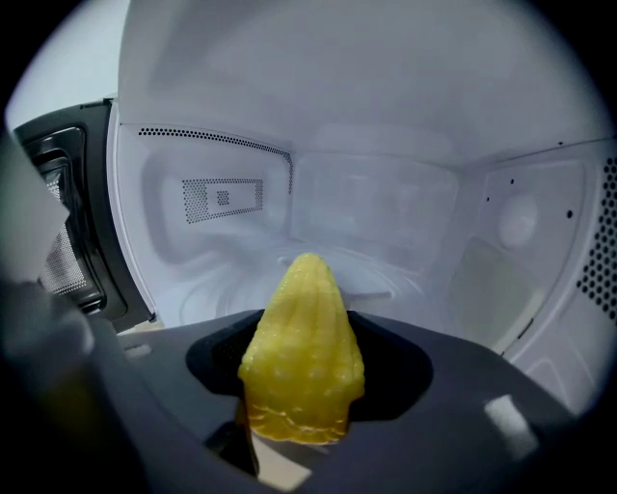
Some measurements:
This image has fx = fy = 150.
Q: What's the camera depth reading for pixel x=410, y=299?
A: 15.9 cm.
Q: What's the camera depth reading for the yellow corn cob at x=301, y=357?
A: 5.9 cm.
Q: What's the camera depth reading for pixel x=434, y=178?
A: 15.7 cm.
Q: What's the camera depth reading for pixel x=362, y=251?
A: 24.8 cm.
